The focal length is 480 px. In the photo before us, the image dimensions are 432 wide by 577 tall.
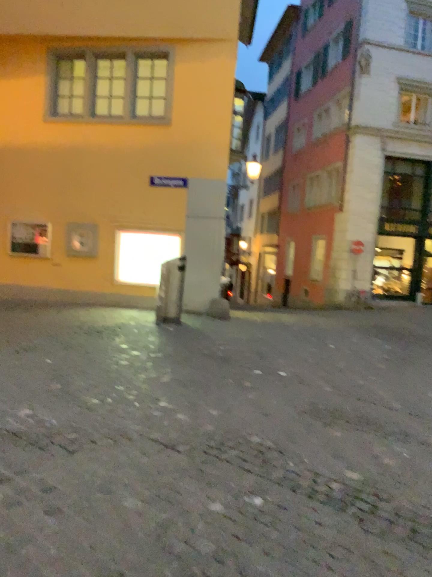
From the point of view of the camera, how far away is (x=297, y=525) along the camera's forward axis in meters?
2.31

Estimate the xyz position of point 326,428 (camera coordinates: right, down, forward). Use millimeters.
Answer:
(852, 1118, 3670)

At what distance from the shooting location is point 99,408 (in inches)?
150

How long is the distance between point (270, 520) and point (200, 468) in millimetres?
633

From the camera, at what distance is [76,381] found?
14.6ft

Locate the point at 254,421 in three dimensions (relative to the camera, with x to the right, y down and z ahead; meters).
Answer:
(0.30, 1.08, 3.72)

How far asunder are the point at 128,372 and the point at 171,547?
2897mm

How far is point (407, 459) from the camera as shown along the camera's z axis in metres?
3.19

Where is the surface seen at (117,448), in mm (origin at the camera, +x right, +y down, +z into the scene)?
(-631, 1068, 3078)

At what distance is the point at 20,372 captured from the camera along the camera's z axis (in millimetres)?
4633

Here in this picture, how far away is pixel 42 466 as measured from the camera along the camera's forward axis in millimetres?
2773

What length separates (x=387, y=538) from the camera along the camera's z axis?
7.38 ft

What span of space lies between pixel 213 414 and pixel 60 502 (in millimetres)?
1609

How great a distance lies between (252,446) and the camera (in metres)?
3.23

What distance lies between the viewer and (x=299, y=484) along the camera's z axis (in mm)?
2717
